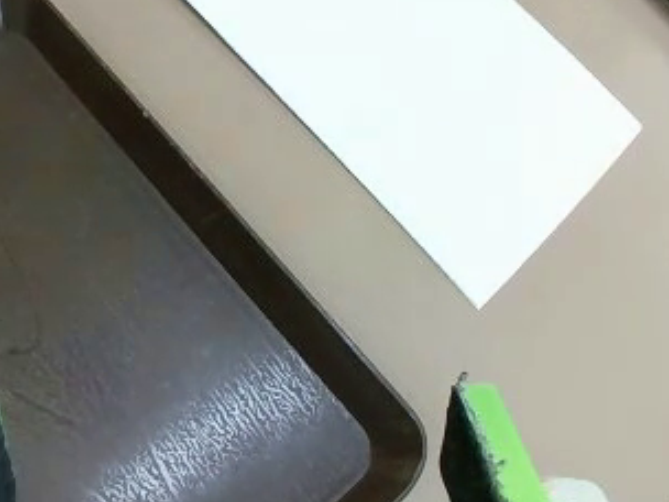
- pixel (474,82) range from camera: 543 mm
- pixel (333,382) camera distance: 435 mm
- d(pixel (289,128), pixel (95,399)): 204 mm
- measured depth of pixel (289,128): 491 mm
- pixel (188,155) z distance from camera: 432 mm
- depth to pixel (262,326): 438 mm
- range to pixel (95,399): 400 mm
